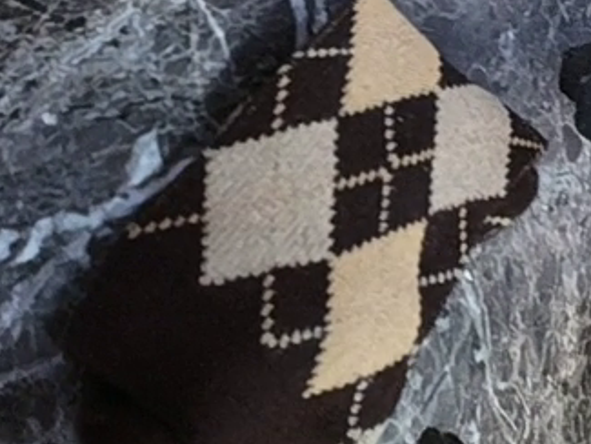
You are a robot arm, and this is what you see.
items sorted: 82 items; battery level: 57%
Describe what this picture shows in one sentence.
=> A dark brown knitted item with a beige and tan argyle pattern lies on a grey, marble-like surface with pale veins.
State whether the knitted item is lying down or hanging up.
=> Lying down
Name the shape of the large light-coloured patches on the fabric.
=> Diamonds
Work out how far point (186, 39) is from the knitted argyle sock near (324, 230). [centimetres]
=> 5.8 cm
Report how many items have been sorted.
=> 82 items
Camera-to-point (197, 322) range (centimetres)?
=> 12.8 cm
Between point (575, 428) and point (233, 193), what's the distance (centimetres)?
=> 19.3 cm
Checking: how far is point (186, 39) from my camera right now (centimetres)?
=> 14.8 cm
